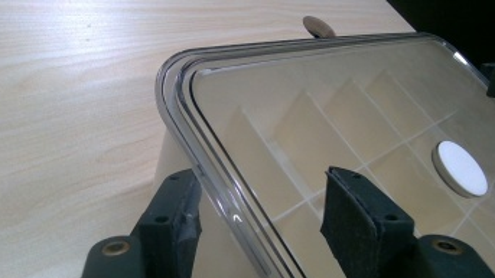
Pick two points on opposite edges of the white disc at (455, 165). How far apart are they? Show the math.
Actual span ≈ 3.6 cm
Endpoints: (436, 146), (484, 194)
Apparent span = √((484 - 436)² + (194 - 146)²) = 68 px
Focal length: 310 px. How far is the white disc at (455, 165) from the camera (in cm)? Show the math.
Distance = focal length × actual span / apparent span = 310 × 3.6 / 68 = 16.4 cm
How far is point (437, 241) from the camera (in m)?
0.07
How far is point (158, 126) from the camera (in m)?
0.21
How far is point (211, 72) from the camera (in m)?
0.14
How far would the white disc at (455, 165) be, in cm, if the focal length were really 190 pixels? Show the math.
Distance = focal length × actual span / apparent span = 190 × 3.6 / 68 = 10.1 cm
